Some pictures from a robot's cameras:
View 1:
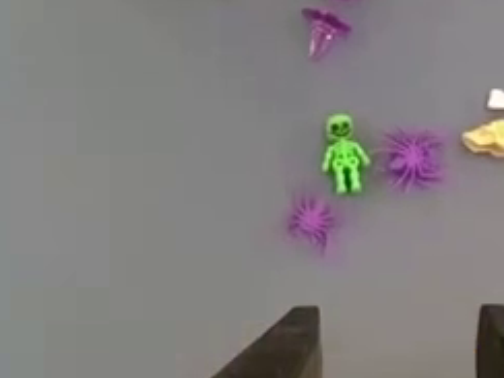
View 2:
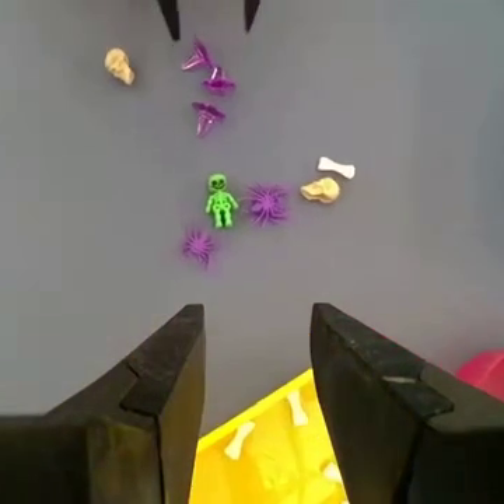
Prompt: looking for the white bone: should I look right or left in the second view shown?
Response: Right

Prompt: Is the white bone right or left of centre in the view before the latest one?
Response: Right

